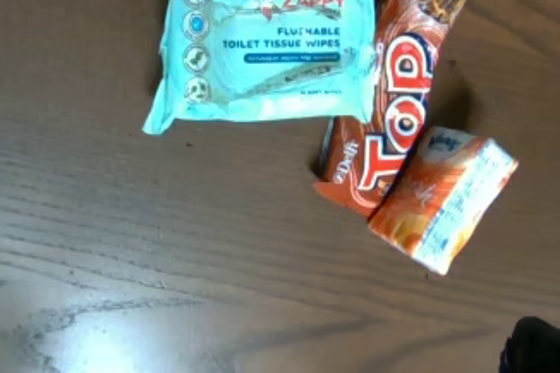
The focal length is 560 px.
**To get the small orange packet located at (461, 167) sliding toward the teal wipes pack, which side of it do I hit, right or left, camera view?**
right

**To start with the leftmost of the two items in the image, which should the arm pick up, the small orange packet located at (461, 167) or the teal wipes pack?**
the teal wipes pack

